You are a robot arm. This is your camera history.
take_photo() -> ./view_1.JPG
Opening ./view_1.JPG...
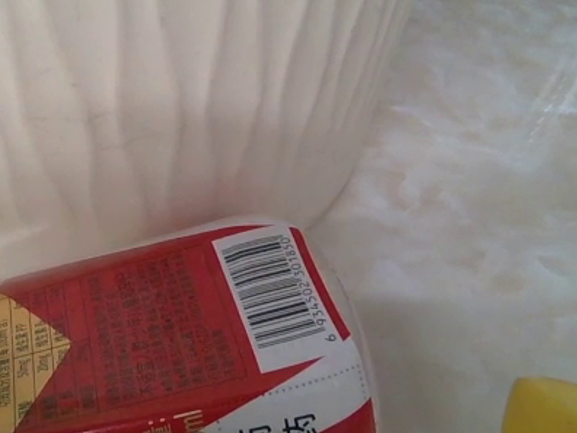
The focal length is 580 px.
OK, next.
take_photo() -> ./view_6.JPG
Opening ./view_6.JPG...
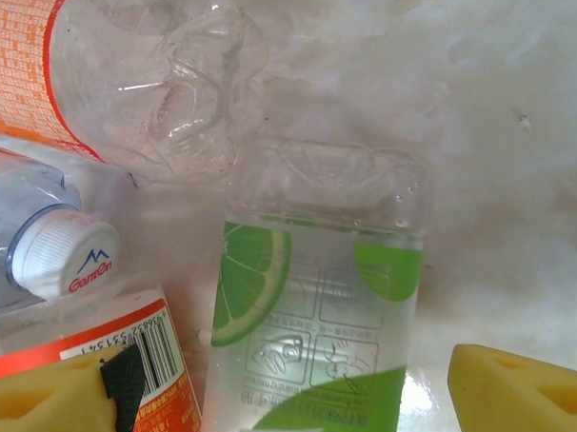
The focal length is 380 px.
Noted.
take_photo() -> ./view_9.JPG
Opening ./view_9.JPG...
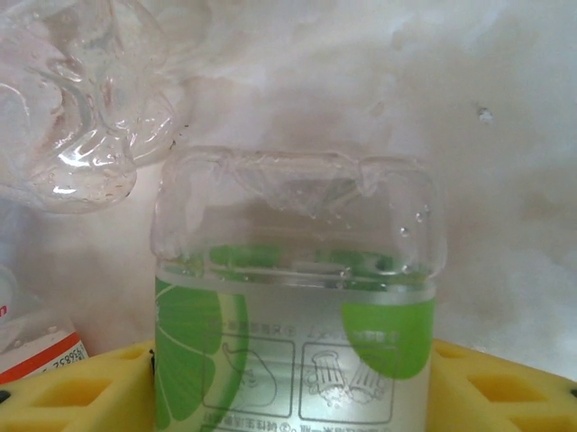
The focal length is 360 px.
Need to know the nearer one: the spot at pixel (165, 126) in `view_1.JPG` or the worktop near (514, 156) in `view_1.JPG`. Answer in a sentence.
Between the worktop near (514, 156) in `view_1.JPG` and the spot at pixel (165, 126) in `view_1.JPG`, the nearer to the camera turns out to be the spot at pixel (165, 126) in `view_1.JPG`.
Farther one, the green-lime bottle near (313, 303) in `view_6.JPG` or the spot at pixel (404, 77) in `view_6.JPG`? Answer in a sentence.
Out of the green-lime bottle near (313, 303) in `view_6.JPG` and the spot at pixel (404, 77) in `view_6.JPG`, the one further from the camera is the spot at pixel (404, 77) in `view_6.JPG`.
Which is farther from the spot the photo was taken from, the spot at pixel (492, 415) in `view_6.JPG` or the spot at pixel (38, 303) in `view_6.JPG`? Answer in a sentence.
Of the spot at pixel (492, 415) in `view_6.JPG` and the spot at pixel (38, 303) in `view_6.JPG`, the more remote from the camera is the spot at pixel (38, 303) in `view_6.JPG`.
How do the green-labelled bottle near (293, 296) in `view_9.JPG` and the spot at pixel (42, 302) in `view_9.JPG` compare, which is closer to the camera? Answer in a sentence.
For the green-labelled bottle near (293, 296) in `view_9.JPG` versus the spot at pixel (42, 302) in `view_9.JPG`, closer to the camera is the green-labelled bottle near (293, 296) in `view_9.JPG`.
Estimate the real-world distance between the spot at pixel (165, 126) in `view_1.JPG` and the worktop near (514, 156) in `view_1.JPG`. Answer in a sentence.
The distance from the spot at pixel (165, 126) in `view_1.JPG` to the worktop near (514, 156) in `view_1.JPG` is 7.2 inches.
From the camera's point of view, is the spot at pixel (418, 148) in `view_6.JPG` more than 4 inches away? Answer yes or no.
Yes
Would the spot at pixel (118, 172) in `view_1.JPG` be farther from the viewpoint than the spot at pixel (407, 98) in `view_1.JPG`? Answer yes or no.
No
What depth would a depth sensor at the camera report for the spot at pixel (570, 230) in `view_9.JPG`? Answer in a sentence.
The camera is separated from the spot at pixel (570, 230) in `view_9.JPG` by 4.3 inches.
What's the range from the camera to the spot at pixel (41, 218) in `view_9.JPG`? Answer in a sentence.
Looking through the camera, the spot at pixel (41, 218) in `view_9.JPG` is about 5.1 inches away.
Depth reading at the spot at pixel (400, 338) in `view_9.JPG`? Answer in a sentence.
The spot at pixel (400, 338) in `view_9.JPG` lies at roughly 2.5 inches from the camera.
